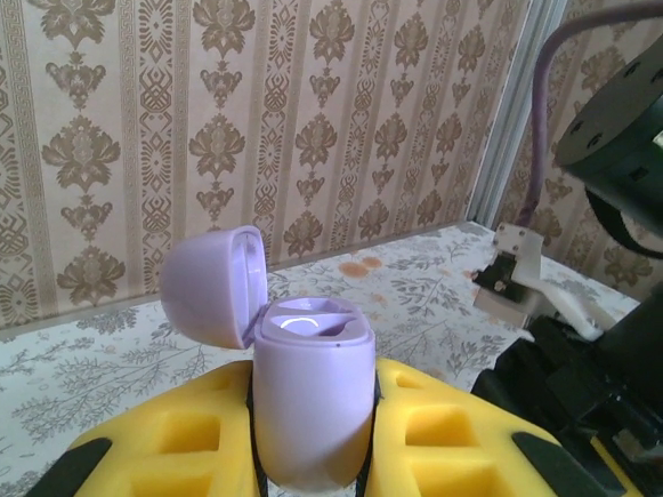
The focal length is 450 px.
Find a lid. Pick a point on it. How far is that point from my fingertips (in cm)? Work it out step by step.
Where the fingertips would meet: at (310, 386), depth ≈ 9.4 cm
Lid: at (215, 271), depth ≈ 7.5 cm
Forward = object depth - fingertip depth = 7.5 - 9.4 = -1.9 cm
Right of the fingertips ≈ -1.6 cm
Down from the fingertips ≈ -2.6 cm
Distance = √(forward² + right² + down²) = √((-1.9)² + (-1.6)² + (-2.6)²) = 3.6 cm
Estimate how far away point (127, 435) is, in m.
0.067
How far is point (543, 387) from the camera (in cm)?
18.8
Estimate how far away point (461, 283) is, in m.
0.616
